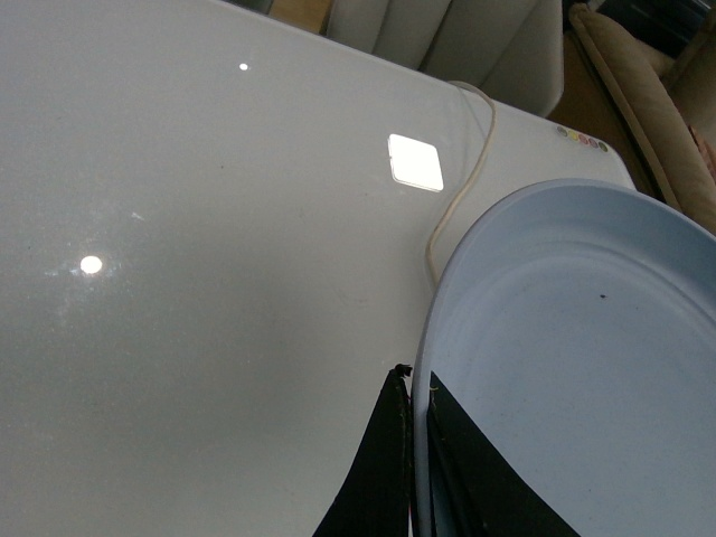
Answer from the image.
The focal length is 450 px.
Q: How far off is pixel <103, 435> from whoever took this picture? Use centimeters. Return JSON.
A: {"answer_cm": 29.2}
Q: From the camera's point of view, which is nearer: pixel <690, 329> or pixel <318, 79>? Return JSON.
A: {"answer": "pixel <690, 329>"}
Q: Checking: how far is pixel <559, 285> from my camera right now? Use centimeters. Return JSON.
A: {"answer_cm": 15.4}
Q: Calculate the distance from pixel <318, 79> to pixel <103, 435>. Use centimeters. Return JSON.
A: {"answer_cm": 45.8}
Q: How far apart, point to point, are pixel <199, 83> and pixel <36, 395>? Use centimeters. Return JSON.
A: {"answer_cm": 34.1}
